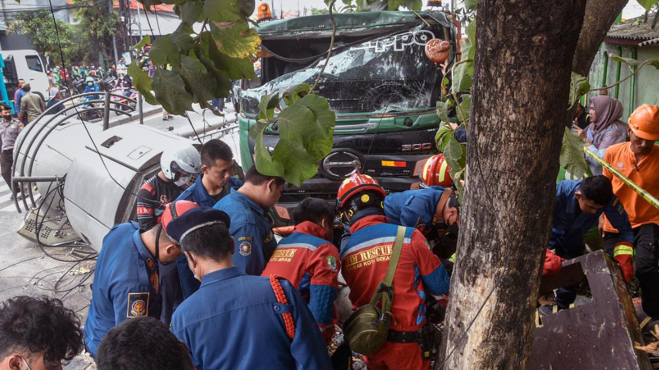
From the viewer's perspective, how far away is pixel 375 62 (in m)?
5.57

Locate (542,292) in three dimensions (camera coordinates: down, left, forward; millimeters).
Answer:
(607, -1203, 2966)

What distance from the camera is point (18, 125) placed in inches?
357

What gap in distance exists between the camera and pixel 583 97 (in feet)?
28.3

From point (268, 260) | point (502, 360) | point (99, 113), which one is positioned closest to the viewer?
point (502, 360)

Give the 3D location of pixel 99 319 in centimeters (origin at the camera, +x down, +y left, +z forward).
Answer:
(66, 112, 258)

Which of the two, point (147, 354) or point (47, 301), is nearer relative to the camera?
point (147, 354)

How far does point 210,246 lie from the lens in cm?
211

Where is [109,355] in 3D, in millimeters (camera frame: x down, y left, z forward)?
(495, 637, 1534)

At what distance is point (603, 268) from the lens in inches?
100

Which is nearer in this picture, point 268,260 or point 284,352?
point 284,352

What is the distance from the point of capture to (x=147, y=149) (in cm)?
531

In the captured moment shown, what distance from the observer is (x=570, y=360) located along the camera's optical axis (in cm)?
228

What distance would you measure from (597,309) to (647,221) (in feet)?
5.17

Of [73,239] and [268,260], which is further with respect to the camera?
[73,239]

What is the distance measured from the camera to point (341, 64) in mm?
5627

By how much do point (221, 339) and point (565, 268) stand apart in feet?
5.98

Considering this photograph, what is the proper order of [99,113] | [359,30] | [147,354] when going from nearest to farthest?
[147,354], [359,30], [99,113]

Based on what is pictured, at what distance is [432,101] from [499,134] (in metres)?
4.11

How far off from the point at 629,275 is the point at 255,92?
4.04 meters

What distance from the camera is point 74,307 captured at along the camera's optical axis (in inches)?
193

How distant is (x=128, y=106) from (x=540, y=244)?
20.4ft

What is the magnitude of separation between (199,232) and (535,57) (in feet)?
4.59
